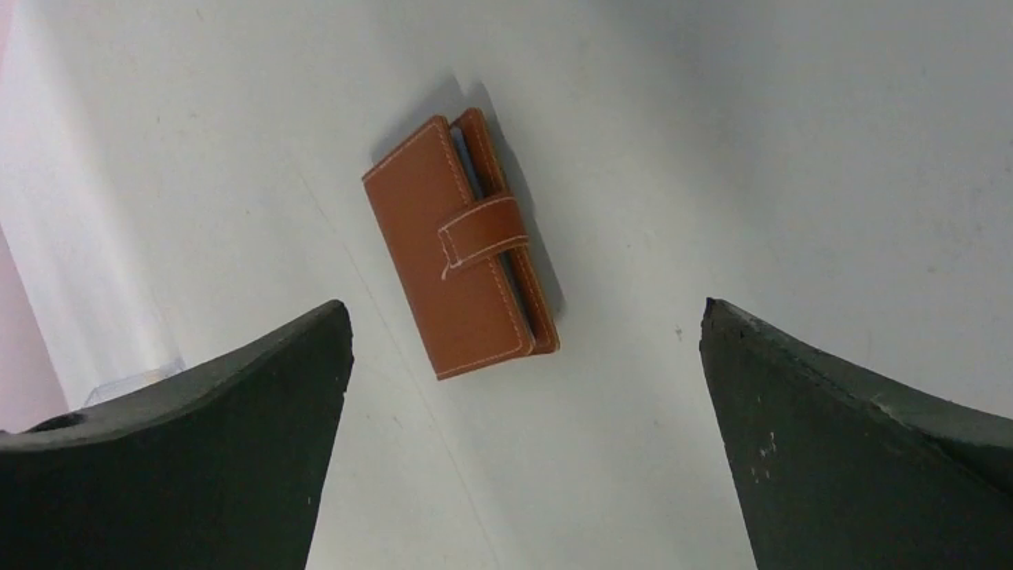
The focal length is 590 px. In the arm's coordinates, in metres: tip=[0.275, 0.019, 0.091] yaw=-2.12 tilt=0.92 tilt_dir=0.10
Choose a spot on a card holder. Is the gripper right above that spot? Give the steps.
Card holder: pixel (452, 231)
Going straight down, the gripper lands at: (664, 255)
Gap right in the picture ≈ -0.084 m
Gap up in the picture ≈ 0.003 m
Picture right, in the arm's axes = (cos(yaw), sin(yaw)) = (cos(-2.12), sin(-2.12)) = (-0.522, -0.853)
Picture up, in the arm's axes = (-sin(yaw), cos(yaw)) = (0.853, -0.522)
Move = gap right * picture right + gap up * picture up = -0.084 * (-0.522, -0.853) + 0.003 * (0.853, -0.522) = (0.046, 0.070) m
Goal = tip + move = (0.275, 0.019) + (0.046, 0.070) = (0.321, 0.089) m
Length of the move = sqrt(0.046^2 + 0.070^2) = 0.084 m
Lined up (within 0.02 m)? 0.084 >= 0.02, so no
